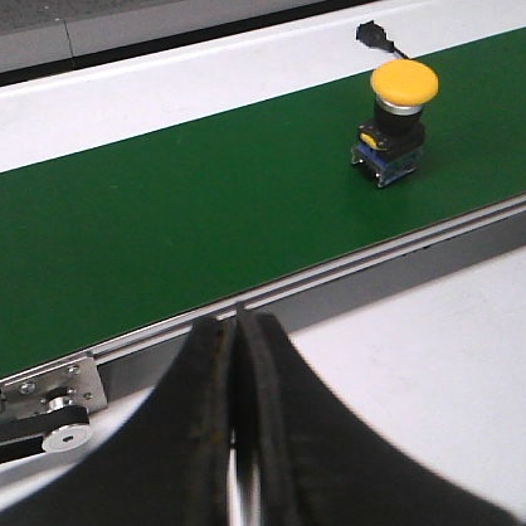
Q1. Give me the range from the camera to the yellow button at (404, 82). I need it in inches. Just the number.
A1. 14

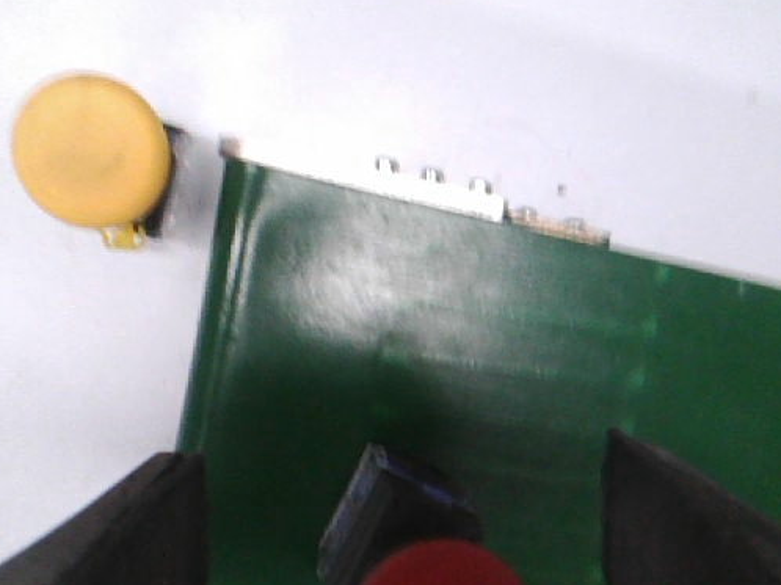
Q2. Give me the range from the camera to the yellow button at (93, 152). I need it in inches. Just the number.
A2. 8

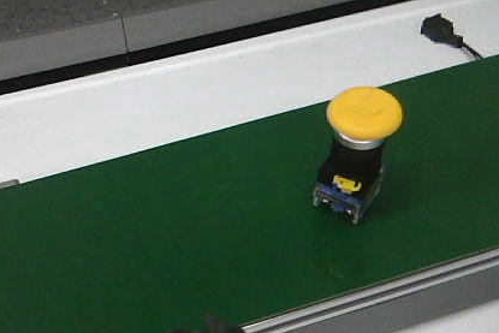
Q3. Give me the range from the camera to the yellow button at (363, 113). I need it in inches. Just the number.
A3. 11

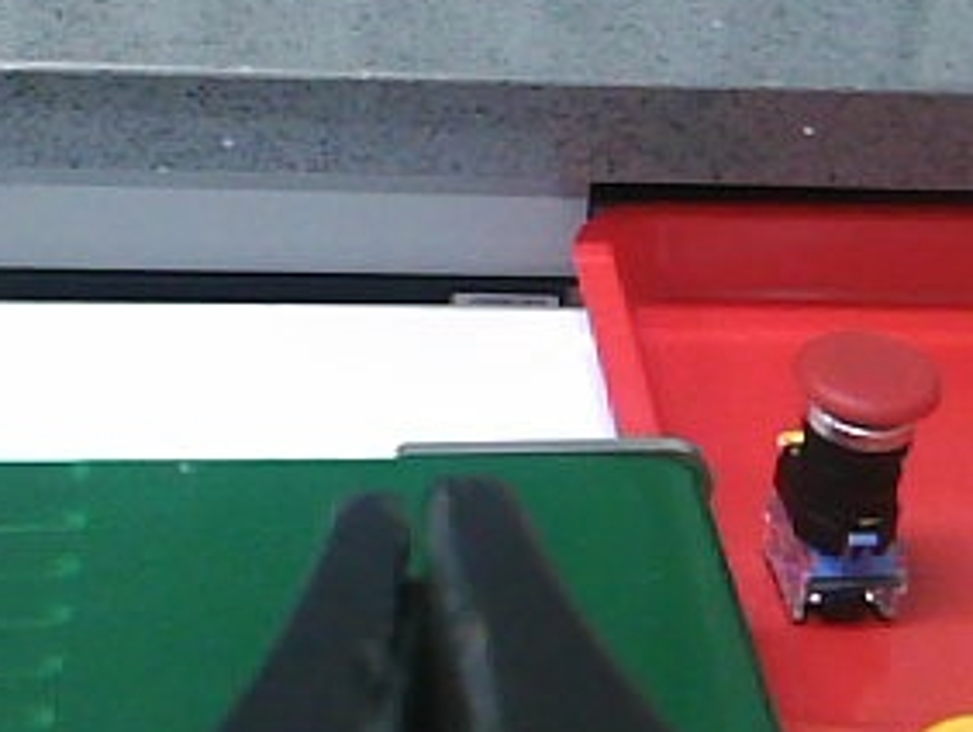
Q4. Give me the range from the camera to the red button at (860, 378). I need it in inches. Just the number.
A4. 18

